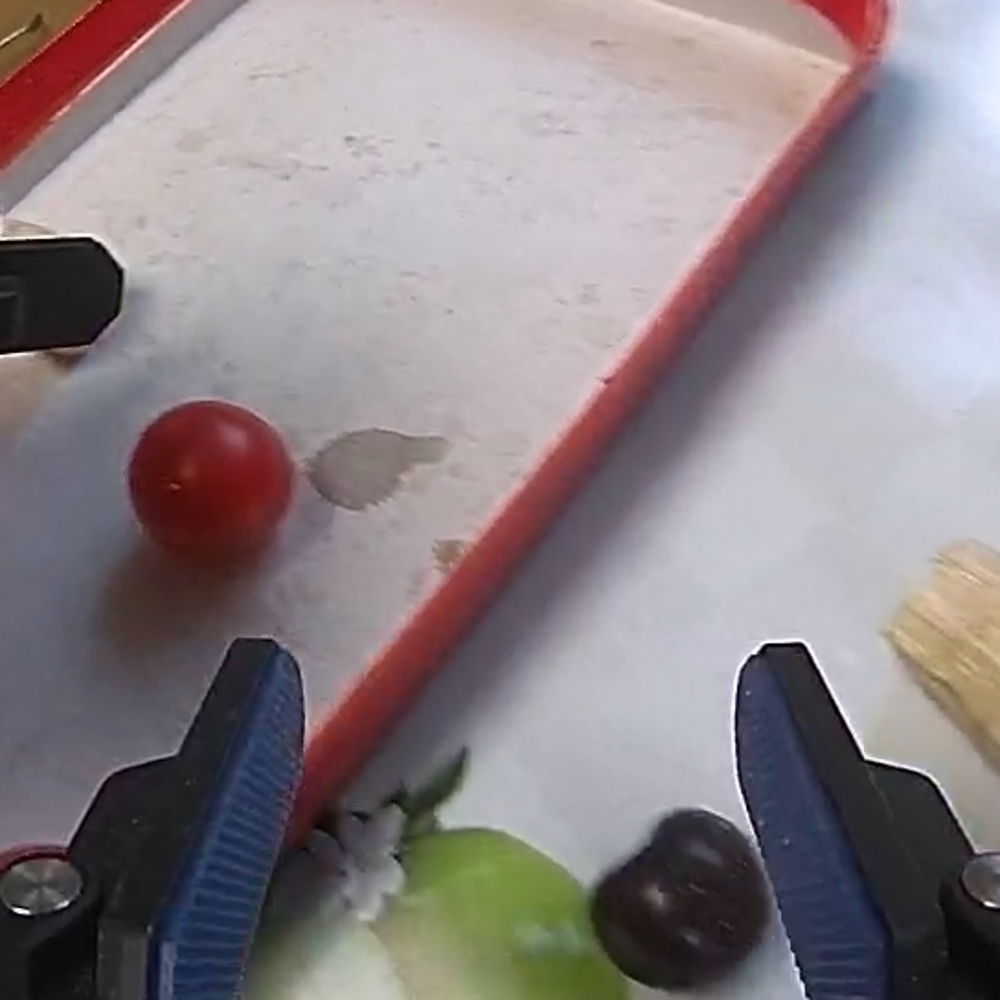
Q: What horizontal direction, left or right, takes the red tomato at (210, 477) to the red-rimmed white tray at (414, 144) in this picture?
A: Right
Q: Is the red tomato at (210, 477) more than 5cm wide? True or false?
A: False
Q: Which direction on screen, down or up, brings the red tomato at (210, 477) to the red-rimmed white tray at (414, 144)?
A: Up
